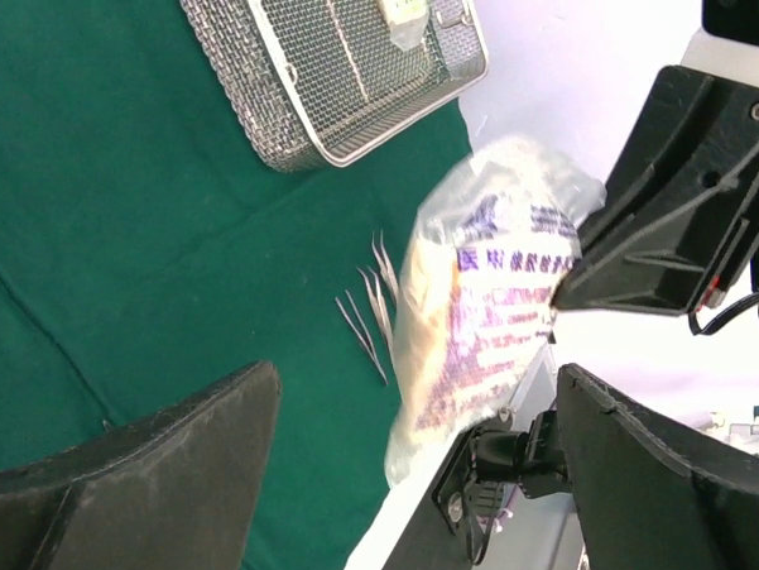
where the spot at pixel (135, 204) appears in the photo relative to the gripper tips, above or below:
above
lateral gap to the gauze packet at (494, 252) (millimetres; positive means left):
-24
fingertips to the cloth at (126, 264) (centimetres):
26.0
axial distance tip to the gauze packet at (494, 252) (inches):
1.8
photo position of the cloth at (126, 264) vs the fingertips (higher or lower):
higher
